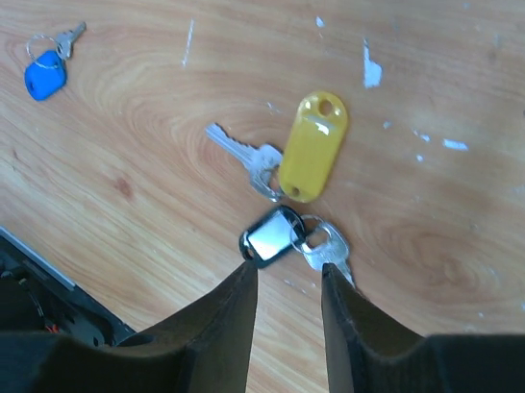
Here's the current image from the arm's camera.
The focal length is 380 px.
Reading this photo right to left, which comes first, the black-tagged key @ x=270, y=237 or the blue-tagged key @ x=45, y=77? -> the black-tagged key
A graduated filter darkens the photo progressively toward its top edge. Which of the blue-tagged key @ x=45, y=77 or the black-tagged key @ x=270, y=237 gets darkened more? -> the blue-tagged key
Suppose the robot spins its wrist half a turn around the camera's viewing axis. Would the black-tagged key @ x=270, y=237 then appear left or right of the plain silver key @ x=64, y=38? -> left
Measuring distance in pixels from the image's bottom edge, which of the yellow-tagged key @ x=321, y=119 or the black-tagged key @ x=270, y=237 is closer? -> the black-tagged key
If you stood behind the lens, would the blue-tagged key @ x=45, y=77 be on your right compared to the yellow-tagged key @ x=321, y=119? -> no
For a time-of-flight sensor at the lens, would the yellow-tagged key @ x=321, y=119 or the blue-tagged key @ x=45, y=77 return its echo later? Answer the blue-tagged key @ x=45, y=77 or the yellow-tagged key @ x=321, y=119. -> the blue-tagged key
